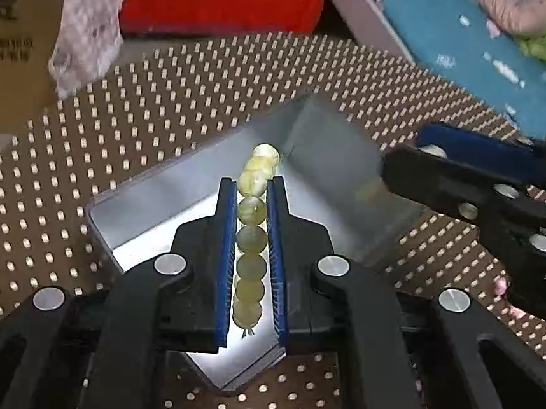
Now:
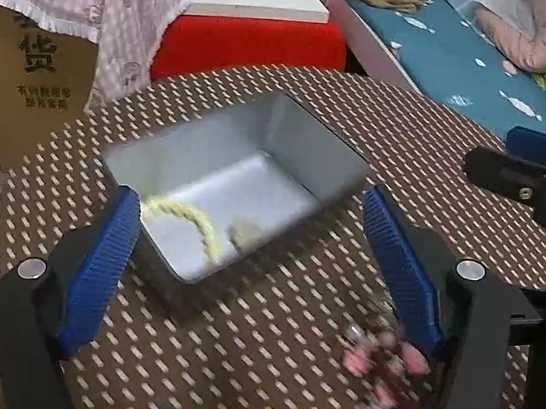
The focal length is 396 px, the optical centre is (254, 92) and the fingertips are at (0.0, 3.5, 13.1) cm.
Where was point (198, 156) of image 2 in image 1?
[211, 172]
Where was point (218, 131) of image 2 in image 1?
[236, 146]
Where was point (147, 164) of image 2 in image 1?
[157, 191]
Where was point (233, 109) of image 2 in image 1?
[247, 112]
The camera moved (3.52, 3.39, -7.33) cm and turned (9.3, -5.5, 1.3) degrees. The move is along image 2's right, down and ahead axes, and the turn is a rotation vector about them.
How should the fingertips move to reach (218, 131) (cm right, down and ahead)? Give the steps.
Match in image 1: (236, 146)
Lens distortion: small
With the camera's turn undone = (236, 146) rotated by (-9.3, 5.5, -1.3) degrees = (276, 214)
Shift in y = 214 - 131 = 83 px
Pixels from centre = 214 - 92 = 122 px
Depth = (focal length * move down - pixels from centre * move ahead) / shift = (396 * 3.39 - 122 * (-7.33)) / 83 = (1342.44 - (-894.26)) / 83 = 2236.7 / 83 = 26.9 cm
Right of the camera = (x - centre x) * depth / focal length = (218 - 254) * 26.9 / 396 = -2.4 cm
Down from the camera = (y - centre y) * depth / focal length = (131 - 92) * 26.9 / 396 = 2.6 cm
From the fingertips = (right, down, depth) - fingertips = (-2.4, 2.6, 26.9) - (0.0, 3.5, 13.1) = (-2.4, -0.9, 13.8) cm
Between the fingers? no
